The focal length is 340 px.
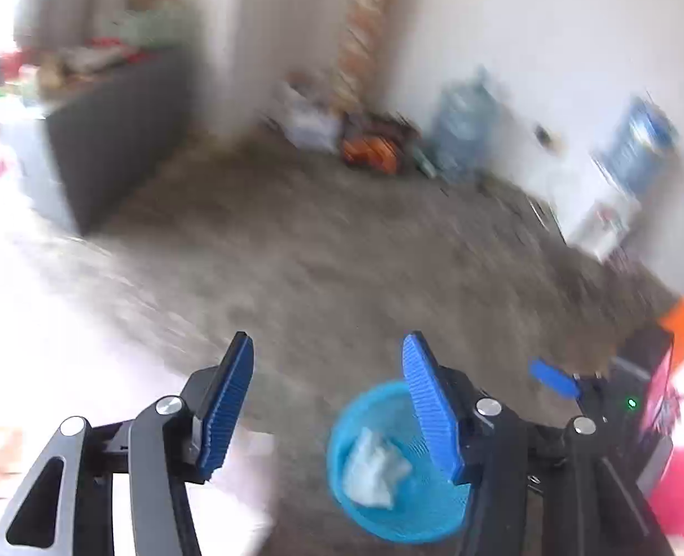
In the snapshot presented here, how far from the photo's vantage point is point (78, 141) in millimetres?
615

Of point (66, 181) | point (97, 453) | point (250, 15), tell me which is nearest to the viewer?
point (97, 453)

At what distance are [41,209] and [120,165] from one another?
32.4 cm

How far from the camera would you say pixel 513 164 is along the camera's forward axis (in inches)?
54.31

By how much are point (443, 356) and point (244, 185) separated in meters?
0.787

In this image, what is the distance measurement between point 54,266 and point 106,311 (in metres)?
0.249

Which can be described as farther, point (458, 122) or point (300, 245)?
point (458, 122)

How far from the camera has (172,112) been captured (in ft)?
3.098

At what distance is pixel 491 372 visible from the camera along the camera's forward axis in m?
0.793

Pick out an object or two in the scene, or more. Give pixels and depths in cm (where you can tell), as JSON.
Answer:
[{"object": "tissues", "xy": [371, 463], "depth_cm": 55.8}, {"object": "basket", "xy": [413, 518]}]

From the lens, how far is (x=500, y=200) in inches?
52.85

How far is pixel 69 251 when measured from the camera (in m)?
0.727

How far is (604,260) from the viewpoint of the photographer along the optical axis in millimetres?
1237

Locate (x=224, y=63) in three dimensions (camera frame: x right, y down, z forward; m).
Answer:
(-0.389, -0.721, 0.936)

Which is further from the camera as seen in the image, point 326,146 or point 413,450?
point 326,146

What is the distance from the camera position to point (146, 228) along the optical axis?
843 millimetres

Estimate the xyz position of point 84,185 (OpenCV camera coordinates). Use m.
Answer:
(-0.690, -0.238, 0.701)

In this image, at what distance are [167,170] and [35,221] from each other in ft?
1.660
